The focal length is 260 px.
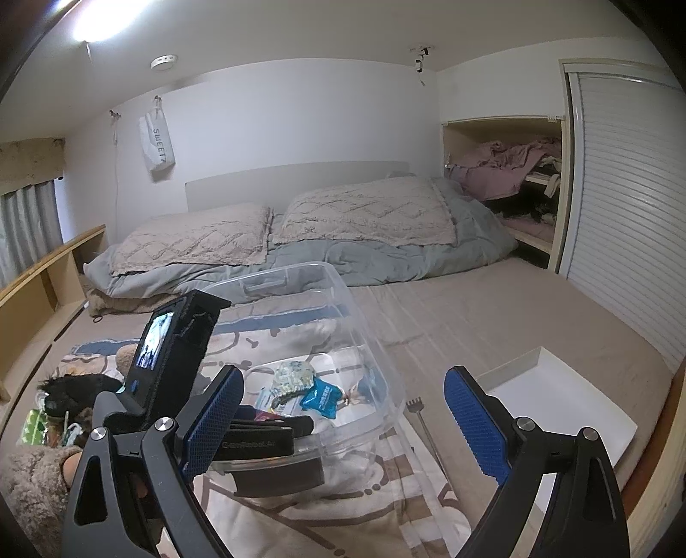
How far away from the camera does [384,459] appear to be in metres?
0.331

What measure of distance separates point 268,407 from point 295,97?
1277 millimetres

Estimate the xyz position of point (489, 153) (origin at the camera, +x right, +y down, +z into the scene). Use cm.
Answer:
(70.9, -70.0, 102.5)

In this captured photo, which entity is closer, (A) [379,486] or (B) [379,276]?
(A) [379,486]

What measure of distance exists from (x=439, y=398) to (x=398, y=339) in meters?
0.201

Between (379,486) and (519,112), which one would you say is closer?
(379,486)

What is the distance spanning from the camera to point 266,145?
1070 millimetres

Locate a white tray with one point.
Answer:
[570,408]

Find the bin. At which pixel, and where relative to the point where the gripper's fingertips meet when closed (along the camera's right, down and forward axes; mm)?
[377,374], offset (31, 40, 121)

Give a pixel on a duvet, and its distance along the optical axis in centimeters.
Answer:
(308, 253), 86.8 centimeters

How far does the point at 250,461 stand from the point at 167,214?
123.8 cm

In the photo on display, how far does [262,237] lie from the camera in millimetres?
882

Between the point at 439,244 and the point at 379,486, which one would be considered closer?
the point at 379,486

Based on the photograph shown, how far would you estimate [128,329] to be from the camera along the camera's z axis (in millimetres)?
674

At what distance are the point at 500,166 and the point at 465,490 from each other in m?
1.218

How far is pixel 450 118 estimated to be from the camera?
3.631 ft

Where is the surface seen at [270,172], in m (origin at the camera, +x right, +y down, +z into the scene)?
(-0.353, -0.583, 1.125)

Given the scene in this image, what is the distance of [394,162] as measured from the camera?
1.247m

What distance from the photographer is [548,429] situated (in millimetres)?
319

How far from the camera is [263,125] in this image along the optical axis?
1.020 m
